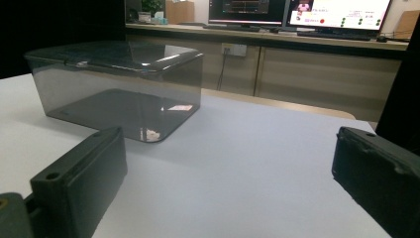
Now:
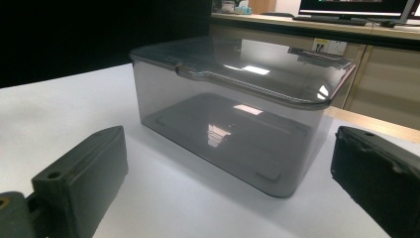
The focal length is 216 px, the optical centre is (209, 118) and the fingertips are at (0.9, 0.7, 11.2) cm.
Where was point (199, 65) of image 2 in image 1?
[82, 58]
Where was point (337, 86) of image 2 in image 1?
[175, 62]
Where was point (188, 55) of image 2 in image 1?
[77, 52]
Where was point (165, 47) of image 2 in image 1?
[59, 48]
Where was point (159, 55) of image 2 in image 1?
[51, 53]
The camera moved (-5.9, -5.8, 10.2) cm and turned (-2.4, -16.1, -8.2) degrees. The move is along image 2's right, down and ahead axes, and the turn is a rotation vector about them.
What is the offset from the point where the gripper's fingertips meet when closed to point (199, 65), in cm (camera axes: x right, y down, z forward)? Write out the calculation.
Same point in image 1: (82, 58)
Lens distortion: small
Without the rotation = (82, 58) rotated by (2.4, 16.1, 8.2) degrees = (162, 43)
Parallax in x = 162 - 199 = -37 px
Pixels from centre = 162 - 209 = -47 px
Depth = (focal length * move right - pixels from centre * move ahead) / parallax = (216 * (-5.9) - (-47) * 10.2) / (-37) = (-1274.4 - (-479.4)) / (-37) = -795 / (-37) = 21.5 cm
Right of the camera = (x - centre x) * depth / focal length = (199 - 209) * 21.5 / 216 = -1.0 cm
Down from the camera = (y - centre y) * depth / focal length = (65 - 118) * 21.5 / 216 = -5.3 cm
Offset = (right, down, depth) - fingertips = (-1.0, -5.3, 21.5) - (0.9, 0.7, 11.2) = (-1.9, -6.0, 10.3) cm
Would the fingertips close on that exact spot? no
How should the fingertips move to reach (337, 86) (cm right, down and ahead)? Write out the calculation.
Same point in image 1: (175, 62)
Lens distortion: small
Without the rotation = (175, 62) rotated by (2.4, 16.1, 8.2) degrees = (245, 52)
Parallax in x = 245 - 337 = -92 px
Pixels from centre = 245 - 209 = 36 px
Depth = (focal length * move right - pixels from centre * move ahead) / parallax = (216 * (-5.9) - 36 * 10.2) / (-92) = (-1274.4 - 367.2) / (-92) = -1641.6 / (-92) = 17.8 cm
Right of the camera = (x - centre x) * depth / focal length = (337 - 209) * 17.8 / 216 = 10.5 cm
Down from the camera = (y - centre y) * depth / focal length = (86 - 118) * 17.8 / 216 = -2.6 cm
Offset = (right, down, depth) - fingertips = (10.5, -2.6, 17.8) - (0.9, 0.7, 11.2) = (9.6, -3.3, 6.6) cm
Would the fingertips close on that exact spot? no
